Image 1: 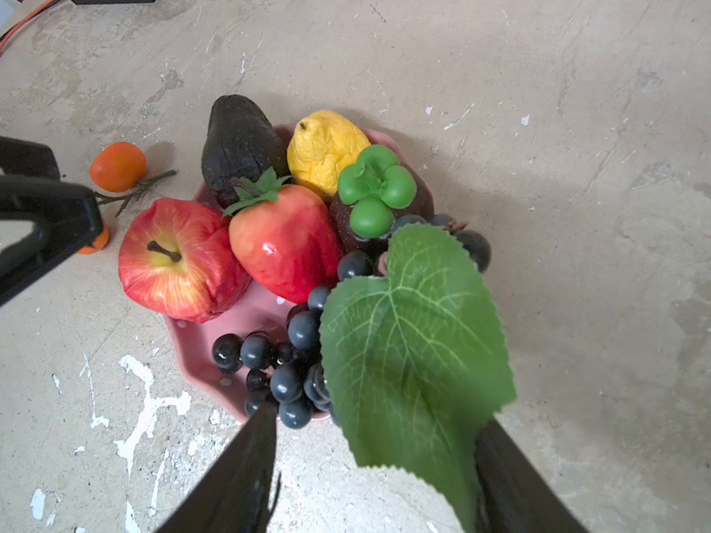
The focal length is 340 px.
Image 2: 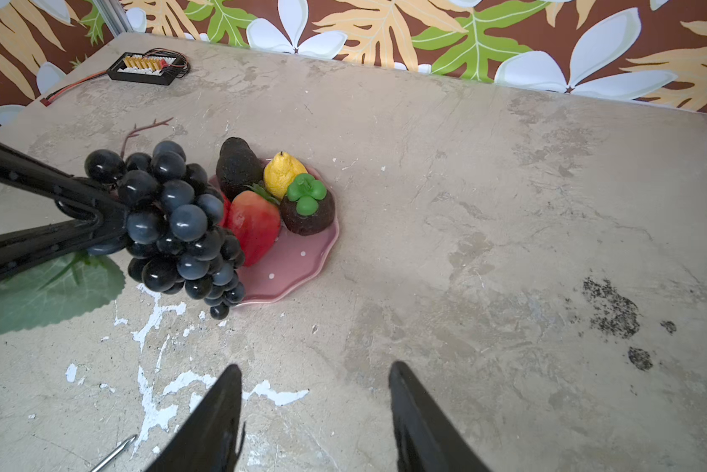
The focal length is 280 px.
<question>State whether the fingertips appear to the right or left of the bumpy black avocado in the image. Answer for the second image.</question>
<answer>right</answer>
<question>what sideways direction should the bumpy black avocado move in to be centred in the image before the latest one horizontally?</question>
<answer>right</answer>
